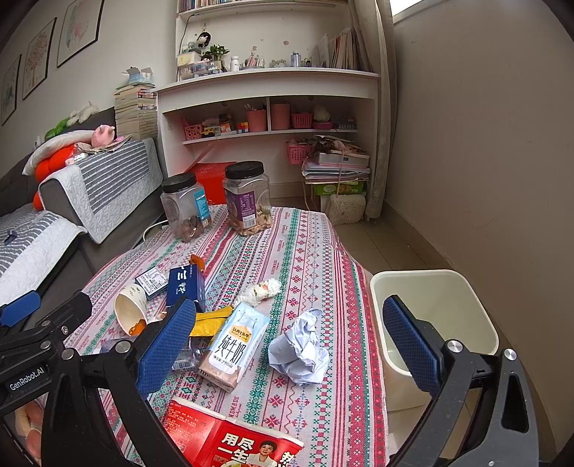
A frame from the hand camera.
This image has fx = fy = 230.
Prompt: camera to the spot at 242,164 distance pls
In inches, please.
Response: 21.3in

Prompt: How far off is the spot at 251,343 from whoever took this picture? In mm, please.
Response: 267mm

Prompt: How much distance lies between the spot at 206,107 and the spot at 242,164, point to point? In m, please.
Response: 0.896m

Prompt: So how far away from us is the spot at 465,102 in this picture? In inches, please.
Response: 18.9in

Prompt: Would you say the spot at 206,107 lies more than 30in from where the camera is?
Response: yep

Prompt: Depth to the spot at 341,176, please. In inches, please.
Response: 40.3in

